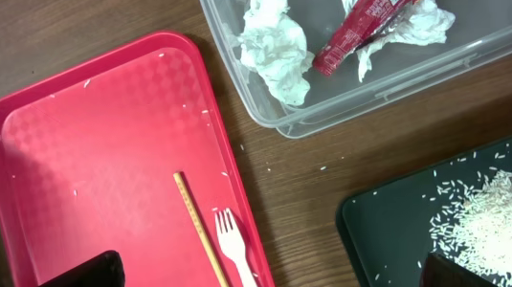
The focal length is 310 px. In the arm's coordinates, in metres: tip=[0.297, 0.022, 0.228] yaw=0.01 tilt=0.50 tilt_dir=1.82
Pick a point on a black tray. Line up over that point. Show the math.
Black tray: at (389, 240)
Going straight down, the gripper lands at: (301, 197)
Error right in the picture ≈ 0.089 m
Error up in the picture ≈ -0.041 m
Picture right, in the arm's axes = (cos(yaw), sin(yaw)) = (cos(0.01), sin(0.01)) = (1.000, 0.010)
Picture up, in the arm's axes = (-sin(yaw), cos(yaw)) = (-0.010, 1.000)
Move = error right × picture right + error up × picture up = 0.089 × (1.000, 0.010) + (-0.041) × (-0.010, 1.000) = (0.089, -0.040) m
Goal = tip + move = (0.297, 0.022) + (0.089, -0.040) = (0.386, -0.018) m
Distance to move = √(0.089² + (-0.040)²) = 0.098 m
Lined up before the move (within 0.02 m)? 0.098 ≥ 0.02, so no
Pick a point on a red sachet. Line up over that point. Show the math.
Red sachet: at (375, 15)
Going straight down, the gripper lands at: (301, 197)
Error right in the picture ≈ 0.071 m
Error up in the picture ≈ 0.175 m
Picture right, in the arm's axes = (cos(yaw), sin(yaw)) = (cos(0.01), sin(0.01)) = (1.000, 0.010)
Picture up, in the arm's axes = (-sin(yaw), cos(yaw)) = (-0.010, 1.000)
Move = error right × picture right + error up × picture up = 0.071 × (1.000, 0.010) + 0.175 × (-0.010, 1.000) = (0.069, 0.176) m
Goal = tip + move = (0.297, 0.022) + (0.069, 0.176) = (0.366, 0.198) m
Distance to move = √(0.069² + 0.176²) = 0.189 m
Lined up before the move (within 0.02 m)? 0.189 ≥ 0.02, so no
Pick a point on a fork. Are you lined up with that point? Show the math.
Fork: at (241, 270)
Going straight down, the gripper lands at: (301, 197)
Error right in the picture ≈ -0.063 m
Error up in the picture ≈ -0.076 m
Picture right, in the arm's axes = (cos(yaw), sin(yaw)) = (cos(0.01), sin(0.01)) = (1.000, 0.010)
Picture up, in the arm's axes = (-sin(yaw), cos(yaw)) = (-0.010, 1.000)
Move = error right × picture right + error up × picture up = -0.063 × (1.000, 0.010) + (-0.076) × (-0.010, 1.000) = (-0.062, -0.077) m
Goal = tip + move = (0.297, 0.022) + (-0.062, -0.077) = (0.235, -0.055) m
Distance to move = √((-0.062)² + (-0.077)²) = 0.099 m
Lined up (within 0.02 m)? 0.099 ≥ 0.02, so no
